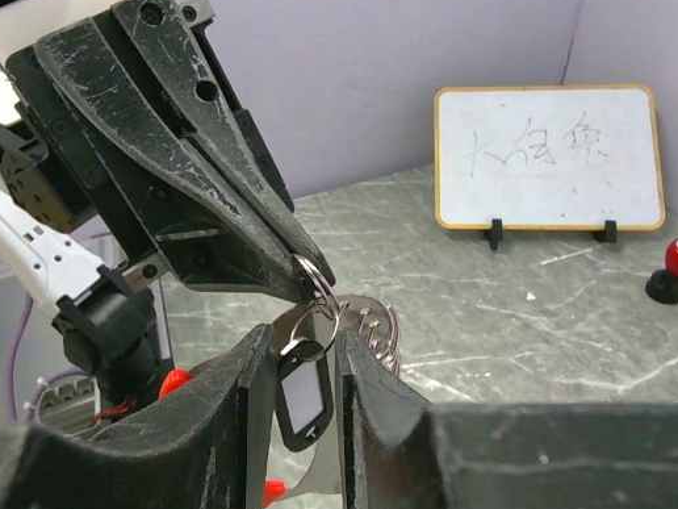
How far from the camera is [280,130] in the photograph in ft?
2.526

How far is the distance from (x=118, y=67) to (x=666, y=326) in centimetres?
63.1

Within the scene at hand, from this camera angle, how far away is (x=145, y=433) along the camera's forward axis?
0.071 metres

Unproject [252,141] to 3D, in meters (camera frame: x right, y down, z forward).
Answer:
(-0.037, -0.048, 0.222)

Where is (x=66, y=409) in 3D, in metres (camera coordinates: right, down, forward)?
(-0.299, 0.170, 0.549)

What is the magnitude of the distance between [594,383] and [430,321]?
0.609 feet

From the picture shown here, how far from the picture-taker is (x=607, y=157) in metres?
0.717

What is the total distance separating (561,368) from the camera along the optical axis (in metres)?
0.558

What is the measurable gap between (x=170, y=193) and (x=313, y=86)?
594 mm

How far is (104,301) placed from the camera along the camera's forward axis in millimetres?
472

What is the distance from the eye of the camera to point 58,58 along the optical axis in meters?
0.169

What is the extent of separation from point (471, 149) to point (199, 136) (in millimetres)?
617

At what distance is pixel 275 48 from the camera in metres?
0.695

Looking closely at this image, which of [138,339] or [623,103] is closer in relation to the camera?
[138,339]

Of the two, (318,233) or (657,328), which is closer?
(657,328)

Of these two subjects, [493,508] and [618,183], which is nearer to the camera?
[493,508]

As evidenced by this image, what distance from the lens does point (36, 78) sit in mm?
176

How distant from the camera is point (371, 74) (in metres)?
0.770

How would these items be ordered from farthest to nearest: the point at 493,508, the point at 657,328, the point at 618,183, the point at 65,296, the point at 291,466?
the point at 618,183 > the point at 657,328 > the point at 291,466 > the point at 65,296 > the point at 493,508

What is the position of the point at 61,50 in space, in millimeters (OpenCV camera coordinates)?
(-92, -67, 169)

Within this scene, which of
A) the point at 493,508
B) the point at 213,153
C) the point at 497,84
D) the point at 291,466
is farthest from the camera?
the point at 497,84

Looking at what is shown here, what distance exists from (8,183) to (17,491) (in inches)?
13.49
